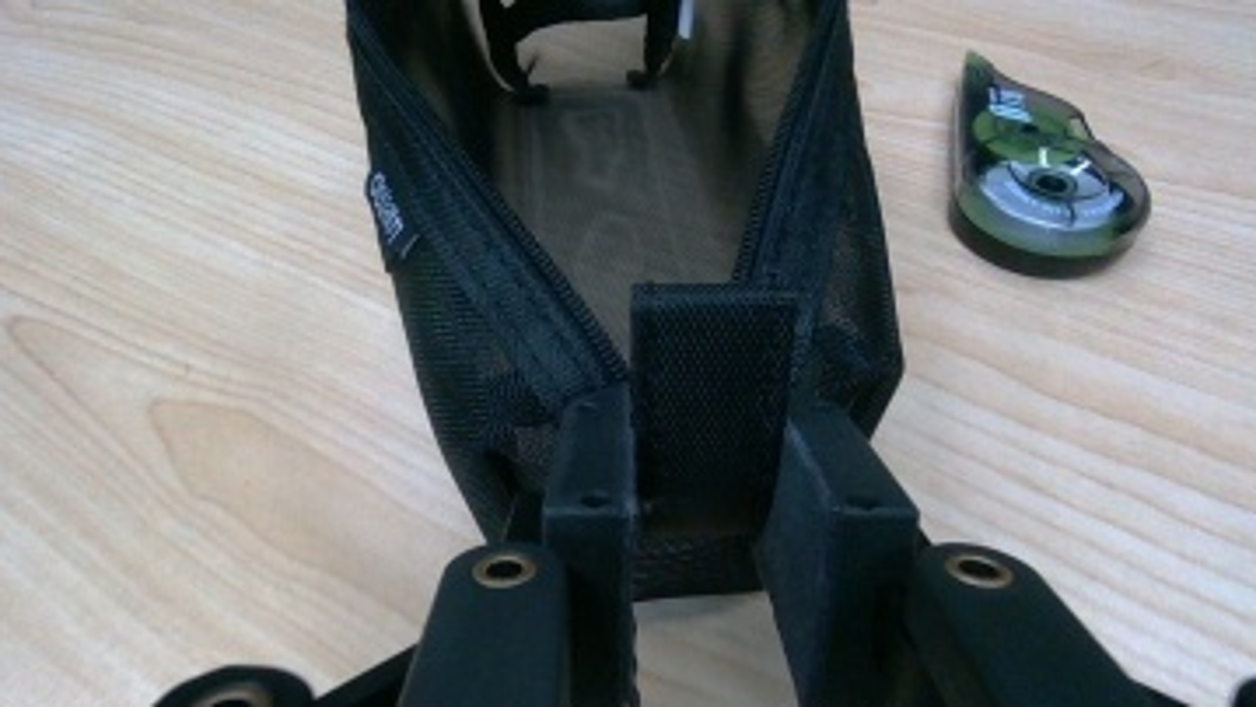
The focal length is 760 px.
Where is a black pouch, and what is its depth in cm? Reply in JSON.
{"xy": [624, 211], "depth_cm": 22.2}
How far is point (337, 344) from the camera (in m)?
0.196
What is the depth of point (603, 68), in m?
0.269
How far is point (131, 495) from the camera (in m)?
0.170
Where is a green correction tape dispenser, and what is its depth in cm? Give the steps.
Pixel: (1047, 194)
Edge pixels: (957, 144), (1134, 236)
Size in the image = √((1134 − 957)² + (236 − 144)²) = 199 px
Physical size ≈ 5.5 cm
Distance from the camera = focal length × physical size / size in the image = 760 × 5.5 / 199 = 21.0 cm
